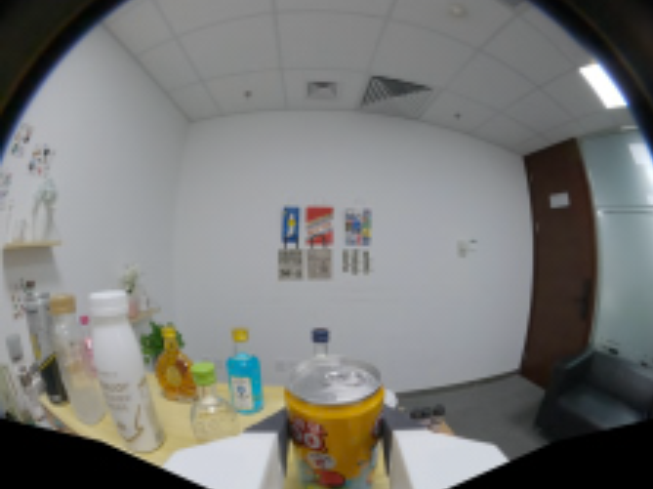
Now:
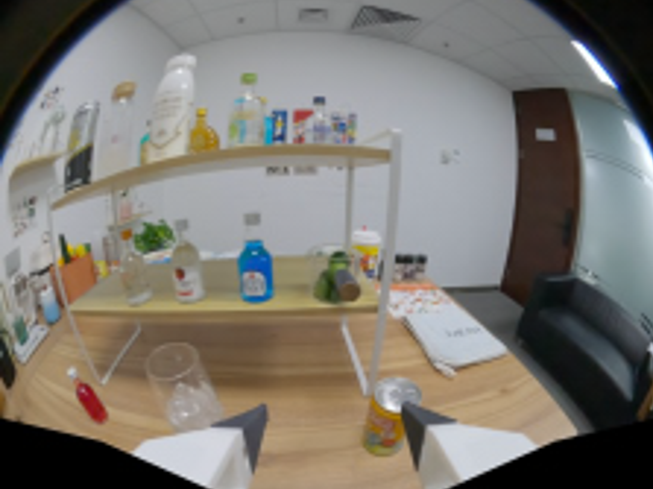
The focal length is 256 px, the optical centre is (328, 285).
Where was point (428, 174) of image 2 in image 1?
[445, 269]
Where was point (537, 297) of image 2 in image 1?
[556, 386]
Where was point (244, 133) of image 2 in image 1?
hidden
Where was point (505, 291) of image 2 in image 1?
[524, 374]
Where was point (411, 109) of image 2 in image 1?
[426, 200]
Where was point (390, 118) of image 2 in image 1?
[405, 212]
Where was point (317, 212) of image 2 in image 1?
[332, 318]
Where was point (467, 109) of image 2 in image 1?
[481, 190]
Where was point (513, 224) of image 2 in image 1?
[531, 304]
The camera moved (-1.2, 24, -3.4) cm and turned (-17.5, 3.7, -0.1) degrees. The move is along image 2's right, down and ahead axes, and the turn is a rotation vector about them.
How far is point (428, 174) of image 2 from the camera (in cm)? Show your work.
In image 1: (445, 269)
Lens distortion: too large to triangulate
Depth by eye ≈ 199.5 cm
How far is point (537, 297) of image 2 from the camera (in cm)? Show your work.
In image 1: (556, 386)
Lens distortion: too large to triangulate
Depth by eye ≈ 134.4 cm
